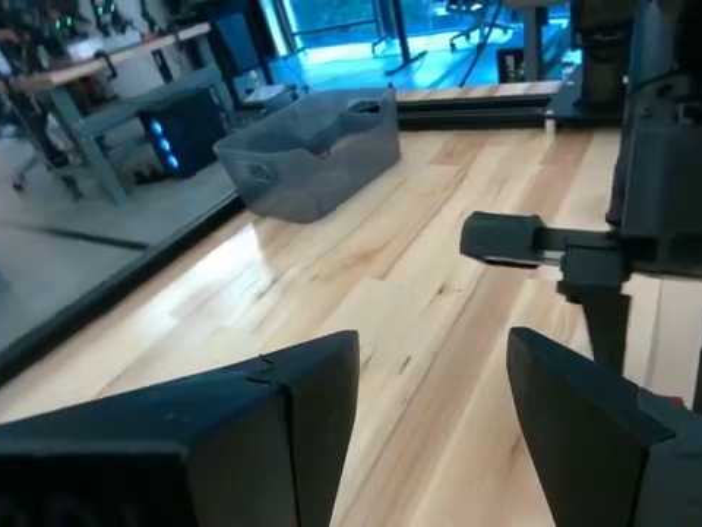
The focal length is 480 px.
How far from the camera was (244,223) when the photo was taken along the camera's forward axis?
557 mm

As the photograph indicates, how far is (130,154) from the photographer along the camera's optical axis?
3665 mm

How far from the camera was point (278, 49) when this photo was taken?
16.352 feet

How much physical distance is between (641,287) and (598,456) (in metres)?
0.297

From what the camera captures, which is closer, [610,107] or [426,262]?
[426,262]

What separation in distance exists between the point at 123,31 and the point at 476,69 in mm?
2608

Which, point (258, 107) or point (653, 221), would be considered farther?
point (258, 107)

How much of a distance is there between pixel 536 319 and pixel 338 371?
0.858 feet

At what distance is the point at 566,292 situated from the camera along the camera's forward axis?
195mm

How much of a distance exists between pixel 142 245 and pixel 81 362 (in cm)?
251.2

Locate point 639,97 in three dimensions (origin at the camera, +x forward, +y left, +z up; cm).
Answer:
(18.8, -12.1, 6.9)

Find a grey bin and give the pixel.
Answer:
(313, 147)

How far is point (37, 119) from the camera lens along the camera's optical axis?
11.451 ft

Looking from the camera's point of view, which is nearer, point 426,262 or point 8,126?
point 426,262

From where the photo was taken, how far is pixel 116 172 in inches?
140.80

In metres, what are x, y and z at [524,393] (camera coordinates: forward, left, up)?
(0.091, -0.034, -0.026)

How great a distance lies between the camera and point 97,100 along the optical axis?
3308mm

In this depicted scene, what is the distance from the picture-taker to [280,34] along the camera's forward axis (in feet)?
16.253
